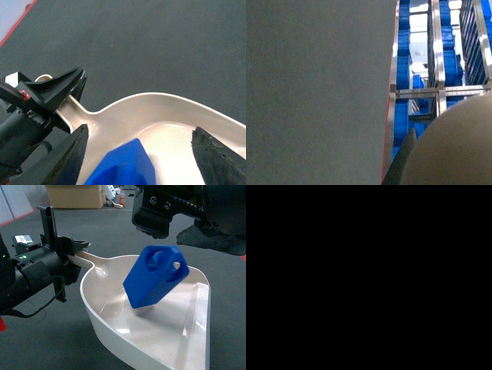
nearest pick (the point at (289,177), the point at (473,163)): point at (473,163)
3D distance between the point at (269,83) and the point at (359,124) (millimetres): 281
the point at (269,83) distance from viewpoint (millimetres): 282
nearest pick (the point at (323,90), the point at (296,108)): point at (296,108)
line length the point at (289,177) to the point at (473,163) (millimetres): 267
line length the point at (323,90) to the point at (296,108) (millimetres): 76
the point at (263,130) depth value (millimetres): 272
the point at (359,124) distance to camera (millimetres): 547
